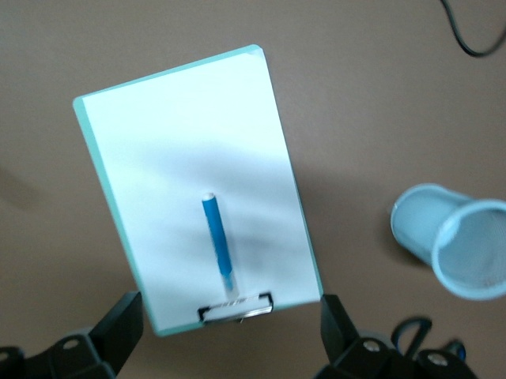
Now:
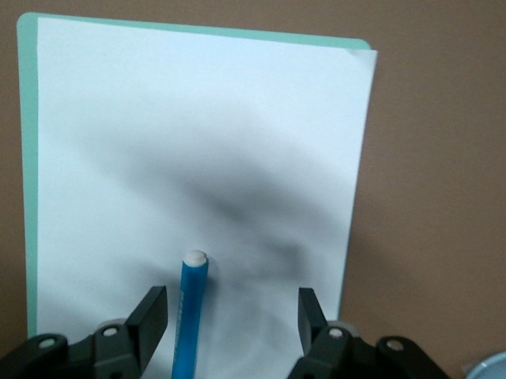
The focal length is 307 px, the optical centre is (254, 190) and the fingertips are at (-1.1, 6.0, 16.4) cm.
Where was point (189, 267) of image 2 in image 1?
[206, 201]
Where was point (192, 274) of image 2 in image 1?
[209, 204]
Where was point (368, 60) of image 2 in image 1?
[260, 54]
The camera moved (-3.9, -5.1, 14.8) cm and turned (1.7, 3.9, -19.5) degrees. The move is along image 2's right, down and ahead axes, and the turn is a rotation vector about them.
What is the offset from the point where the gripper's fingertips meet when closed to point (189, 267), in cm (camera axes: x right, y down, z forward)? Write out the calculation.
Same point in image 1: (206, 201)
Lens distortion: small
Without the rotation = (206, 201) rotated by (-1.7, -3.9, 19.5) degrees = (182, 190)
Disparity in y = 190 - 267 = -77 px
Pixels from centre = 190 - 190 = 0 px
Depth = (focal length · move down - pixels from centre · move ahead) / disparity = (307 · (-5.1) - 0 · 14.8) / (-77) = (-1565.7 - 0) / (-77) = -1565.7 / (-77) = 20.3 cm
Right of the camera = (x - centre x) · depth / focal length = (189 - 254) · 20.3 / 307 = -4.3 cm
Down from the camera = (y - centre y) · depth / focal length = (267 - 190) · 20.3 / 307 = 5.1 cm
From the fingertips = (right, down, depth) - fingertips = (-4.3, 5.1, 20.3) - (-1.1, 6.0, 16.4) = (-3.2, -0.9, 3.9) cm
Is that point where the fingertips would close? no
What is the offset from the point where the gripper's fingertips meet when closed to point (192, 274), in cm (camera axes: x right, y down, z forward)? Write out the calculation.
Same point in image 1: (209, 204)
Lens distortion: small
Without the rotation = (209, 204) rotated by (-1.7, -3.9, 19.5) degrees = (184, 194)
Disparity in y = 194 - 274 = -80 px
Pixels from centre = 194 - 190 = 4 px
Depth = (focal length · move down - pixels from centre · move ahead) / disparity = (307 · (-5.1) - 4 · 14.8) / (-80) = (-1565.7 - 59.2) / (-80) = -1624.9 / (-80) = 20.3 cm
Right of the camera = (x - centre x) · depth / focal length = (192 - 254) · 20.3 / 307 = -4.1 cm
Down from the camera = (y - centre y) · depth / focal length = (274 - 190) · 20.3 / 307 = 5.6 cm
From the fingertips = (right, down, depth) - fingertips = (-4.1, 5.6, 20.3) - (-1.1, 6.0, 16.4) = (-3.0, -0.4, 3.9) cm
Is that point where the fingertips would close? no
